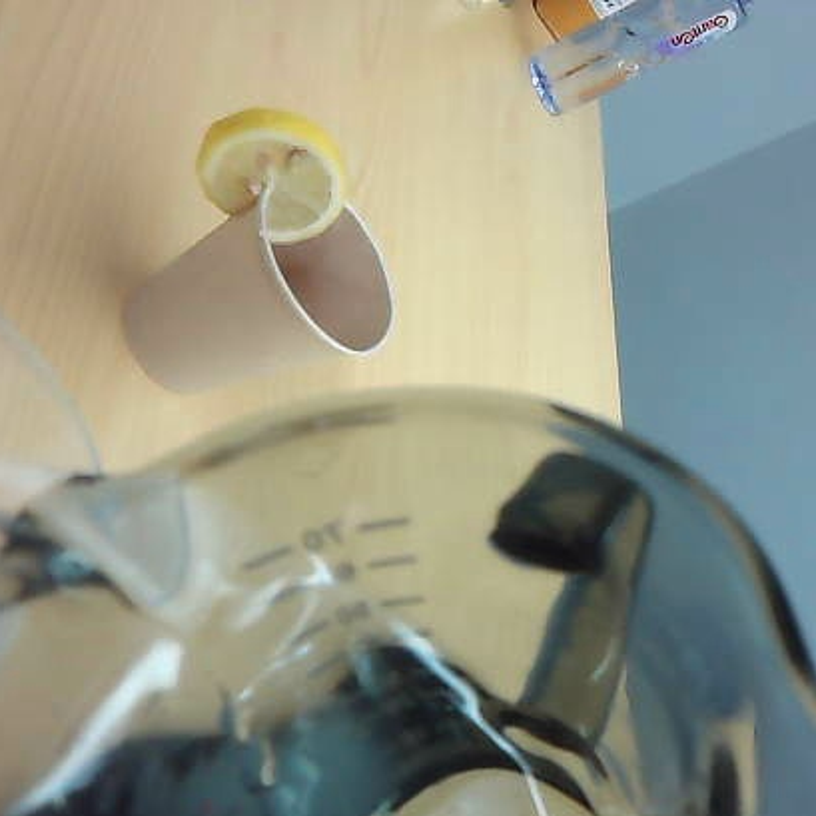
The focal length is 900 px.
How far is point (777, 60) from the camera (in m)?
2.42
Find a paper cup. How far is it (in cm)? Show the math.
Position in the image: (240, 308)
Edge pixels: (124, 319), (382, 264)
Size in pixels = √((382 - 124)² + (319 - 264)²) = 264 px
Actual size ≈ 11.0 cm
Depth = focal length · actual size / size in pixels = 900 · 11.0 / 264 = 37.5 cm
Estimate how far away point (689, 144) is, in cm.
265.3
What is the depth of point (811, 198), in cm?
244.3
